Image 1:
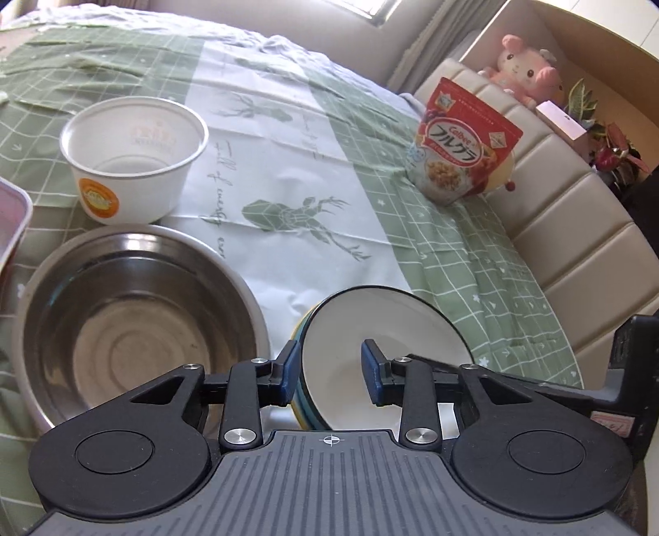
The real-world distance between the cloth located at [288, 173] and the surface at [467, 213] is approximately 0.467 m.
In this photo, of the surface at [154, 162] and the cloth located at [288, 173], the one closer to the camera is the surface at [154, 162].
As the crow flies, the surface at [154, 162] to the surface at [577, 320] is 0.904 m.
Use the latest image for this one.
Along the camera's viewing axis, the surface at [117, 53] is 0.427 m out.
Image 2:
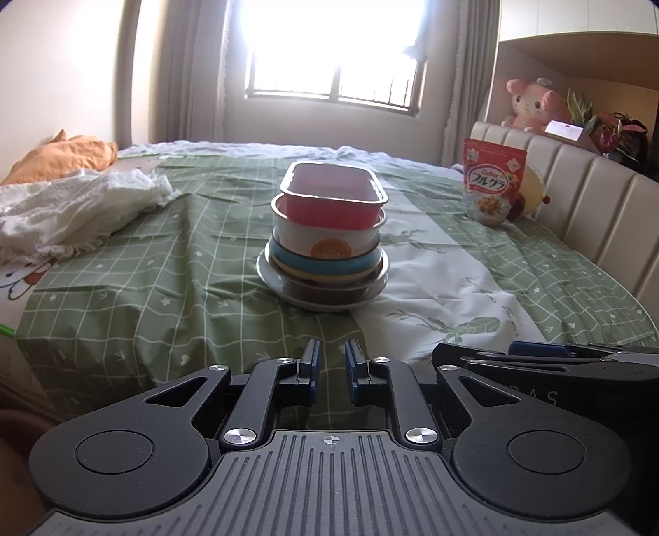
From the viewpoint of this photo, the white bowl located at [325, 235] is 0.347 m away.
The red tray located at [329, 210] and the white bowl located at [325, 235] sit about 0.033 m from each other.
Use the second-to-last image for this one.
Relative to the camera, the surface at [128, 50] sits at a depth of 0.452 m.
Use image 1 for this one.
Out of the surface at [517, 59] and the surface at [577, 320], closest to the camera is the surface at [577, 320].
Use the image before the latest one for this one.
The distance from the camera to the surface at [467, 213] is 0.683 m.
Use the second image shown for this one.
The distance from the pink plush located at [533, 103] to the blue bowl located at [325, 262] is 1.695 m.
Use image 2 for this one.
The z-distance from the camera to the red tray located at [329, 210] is 0.326 m.
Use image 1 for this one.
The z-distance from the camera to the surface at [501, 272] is 0.623 m.
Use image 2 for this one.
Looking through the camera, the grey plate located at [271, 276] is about 0.399 m away.
